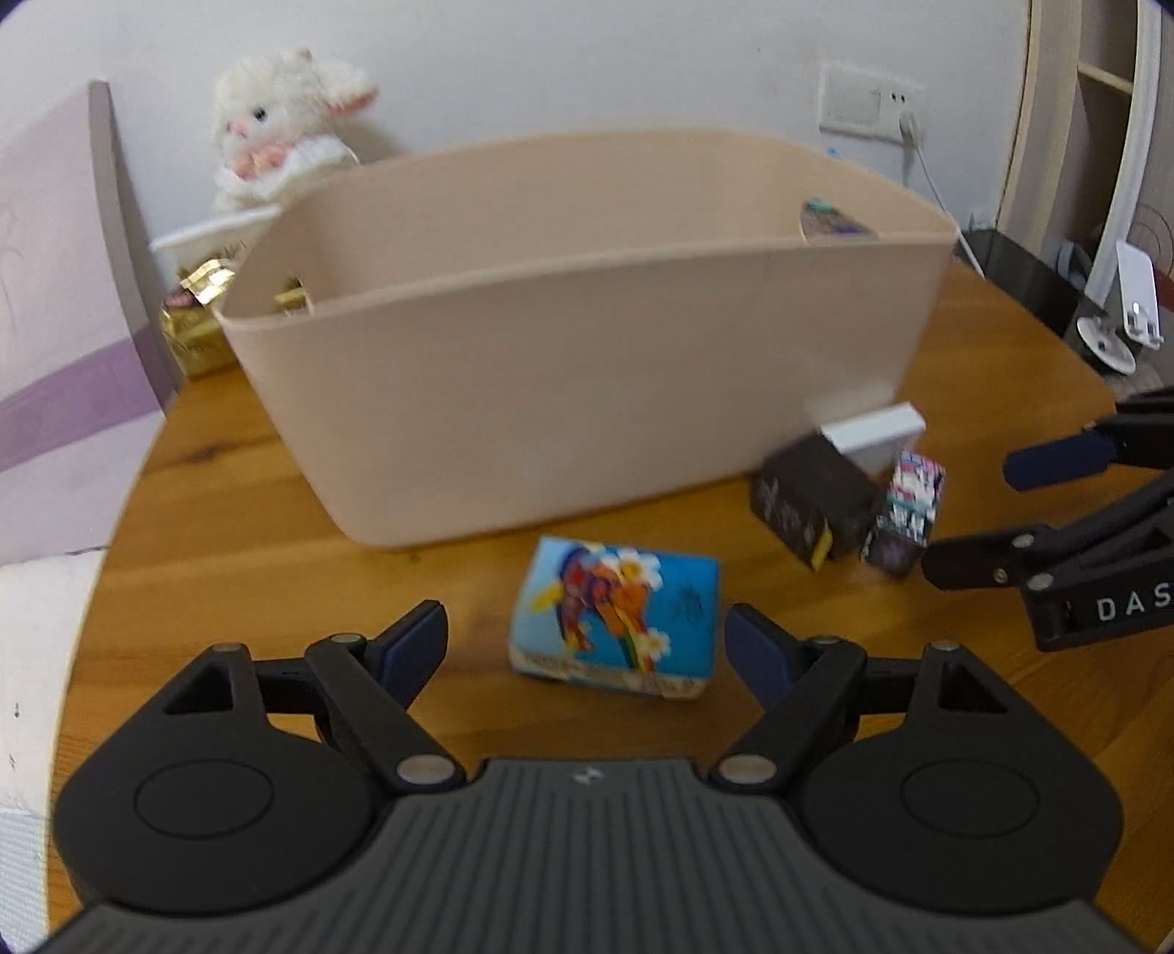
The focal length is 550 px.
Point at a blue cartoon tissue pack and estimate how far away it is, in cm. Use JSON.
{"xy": [613, 617], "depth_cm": 17.3}
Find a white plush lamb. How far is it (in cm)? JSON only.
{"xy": [275, 111], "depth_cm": 31.5}
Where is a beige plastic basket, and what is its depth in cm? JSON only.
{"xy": [548, 326], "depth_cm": 14.7}
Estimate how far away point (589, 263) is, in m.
0.135
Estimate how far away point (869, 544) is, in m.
0.203
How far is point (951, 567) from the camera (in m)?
0.154
